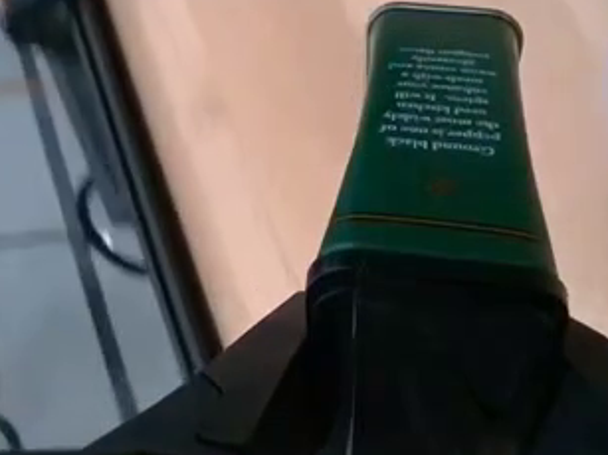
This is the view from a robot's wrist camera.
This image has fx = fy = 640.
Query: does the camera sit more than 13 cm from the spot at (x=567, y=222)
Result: Yes
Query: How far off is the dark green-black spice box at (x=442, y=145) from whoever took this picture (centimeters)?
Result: 8.9
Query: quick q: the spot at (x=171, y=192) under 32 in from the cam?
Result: Yes
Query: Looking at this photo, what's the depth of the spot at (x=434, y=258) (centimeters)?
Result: 7.2
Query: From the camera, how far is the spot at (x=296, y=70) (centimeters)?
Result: 35.5
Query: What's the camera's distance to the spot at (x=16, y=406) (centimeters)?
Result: 202.6
